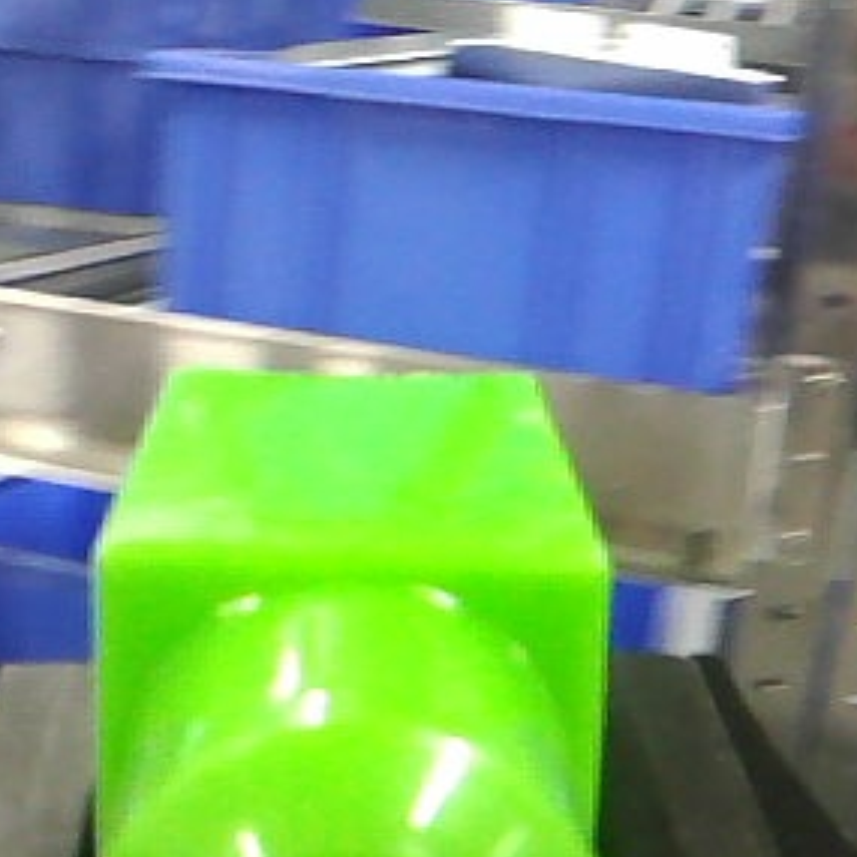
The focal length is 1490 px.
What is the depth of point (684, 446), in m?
0.75
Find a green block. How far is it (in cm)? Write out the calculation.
Pixel: (350, 675)
Opposite edges: (97, 745), (602, 745)
Span in the image = 602 - 97 = 505 px
Physical span ~ 3.2 cm
Depth = focal length * physical span / span in the image = 1490 * 3.2 / 505 = 9.4 cm
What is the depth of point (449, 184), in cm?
82.2
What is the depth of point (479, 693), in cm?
8.7
